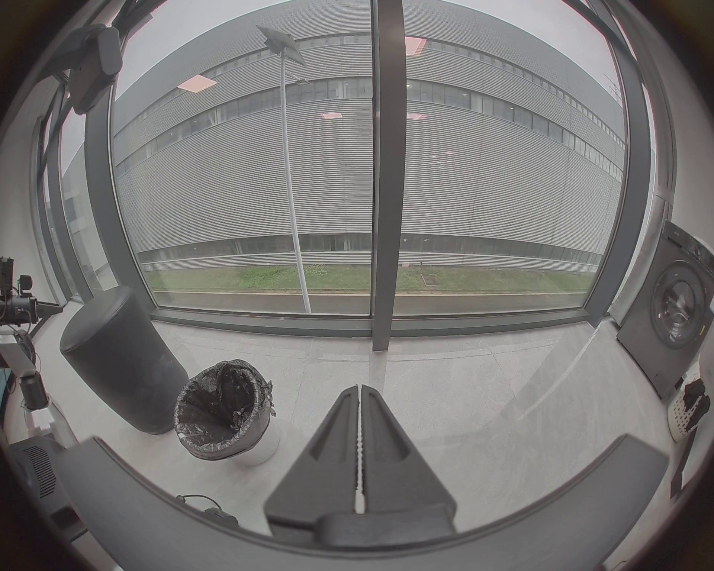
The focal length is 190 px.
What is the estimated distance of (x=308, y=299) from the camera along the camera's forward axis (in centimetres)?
85.4

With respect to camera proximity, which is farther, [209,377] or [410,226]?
[410,226]

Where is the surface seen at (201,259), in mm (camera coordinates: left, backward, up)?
(772, -794, 134)

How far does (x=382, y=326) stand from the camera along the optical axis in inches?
27.42

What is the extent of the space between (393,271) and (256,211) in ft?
1.872

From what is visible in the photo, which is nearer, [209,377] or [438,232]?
[209,377]

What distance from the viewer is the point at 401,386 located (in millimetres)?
618

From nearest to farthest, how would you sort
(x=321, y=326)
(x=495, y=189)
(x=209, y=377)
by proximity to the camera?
1. (x=209, y=377)
2. (x=495, y=189)
3. (x=321, y=326)

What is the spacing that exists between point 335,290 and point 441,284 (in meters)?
0.458

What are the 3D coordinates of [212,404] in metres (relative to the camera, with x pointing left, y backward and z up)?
(0.398, -0.400, -0.326)

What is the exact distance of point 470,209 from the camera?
2.029 feet

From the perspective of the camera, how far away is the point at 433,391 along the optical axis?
593mm

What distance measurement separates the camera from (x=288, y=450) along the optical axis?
43.6 cm

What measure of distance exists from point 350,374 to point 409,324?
33.5cm

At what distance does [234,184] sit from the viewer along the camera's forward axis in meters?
0.622

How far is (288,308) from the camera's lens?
0.892m

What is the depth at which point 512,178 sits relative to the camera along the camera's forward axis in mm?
536

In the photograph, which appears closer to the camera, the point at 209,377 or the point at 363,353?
the point at 209,377

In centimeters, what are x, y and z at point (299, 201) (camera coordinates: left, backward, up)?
(20.9, -65.1, 30.8)

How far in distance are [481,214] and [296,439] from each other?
985 millimetres

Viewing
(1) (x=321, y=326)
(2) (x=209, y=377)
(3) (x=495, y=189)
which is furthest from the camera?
(1) (x=321, y=326)

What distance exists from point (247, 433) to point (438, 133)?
96.2 centimetres

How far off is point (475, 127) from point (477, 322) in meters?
0.797
